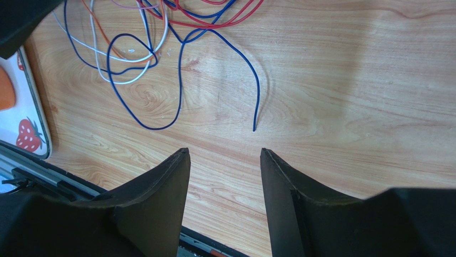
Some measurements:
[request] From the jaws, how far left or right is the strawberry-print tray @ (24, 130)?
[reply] Left by 35.6 cm
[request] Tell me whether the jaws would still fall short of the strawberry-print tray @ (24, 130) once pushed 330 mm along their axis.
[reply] No
